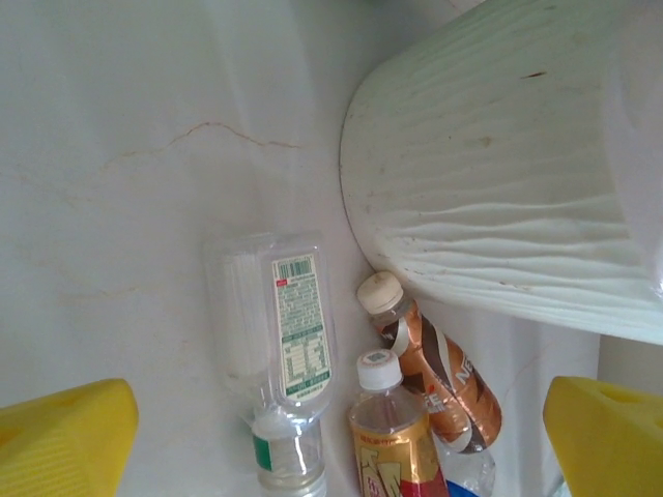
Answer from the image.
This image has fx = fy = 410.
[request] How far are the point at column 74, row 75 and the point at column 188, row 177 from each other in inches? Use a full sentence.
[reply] The real-world distance between the point at column 74, row 75 and the point at column 188, row 177 is approximately 2.9 in.
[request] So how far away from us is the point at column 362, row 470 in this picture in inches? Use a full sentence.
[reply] The depth of the point at column 362, row 470 is 11.5 in.
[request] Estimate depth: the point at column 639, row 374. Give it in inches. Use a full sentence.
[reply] The distance from the camera to the point at column 639, row 374 is 25.9 in.
